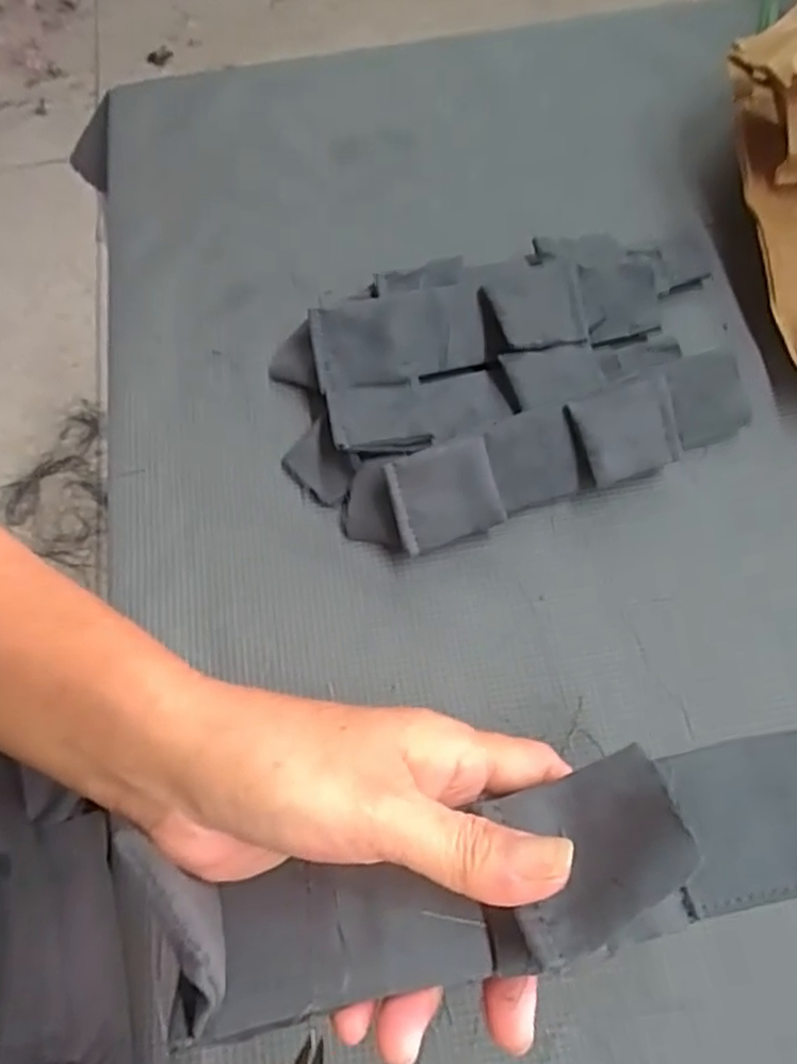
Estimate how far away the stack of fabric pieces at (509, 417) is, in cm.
39.6
